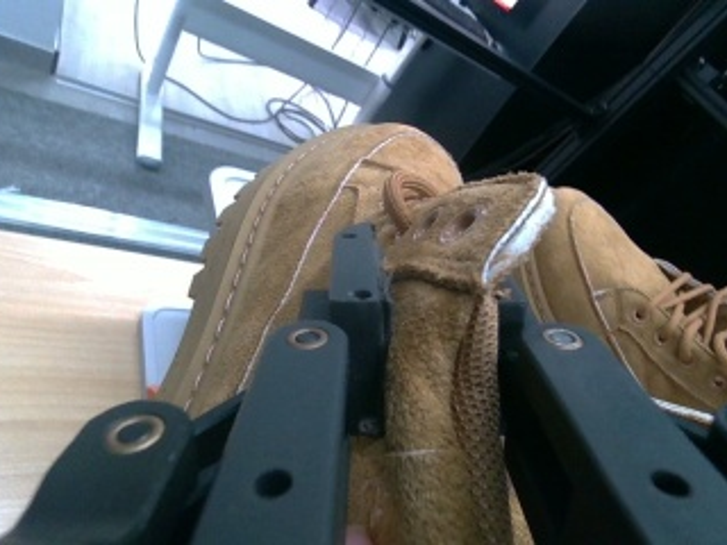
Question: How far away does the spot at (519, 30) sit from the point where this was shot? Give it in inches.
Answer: Its depth is about 62.3 in.

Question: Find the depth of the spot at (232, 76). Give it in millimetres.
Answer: 2003 mm from the camera.

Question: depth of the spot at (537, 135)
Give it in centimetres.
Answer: 163.3 cm, roughly.

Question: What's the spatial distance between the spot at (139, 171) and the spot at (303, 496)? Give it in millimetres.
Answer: Roughly 1526 mm.

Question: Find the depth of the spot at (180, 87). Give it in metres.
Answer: That's 1.760 m.

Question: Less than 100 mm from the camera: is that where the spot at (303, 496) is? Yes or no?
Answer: yes

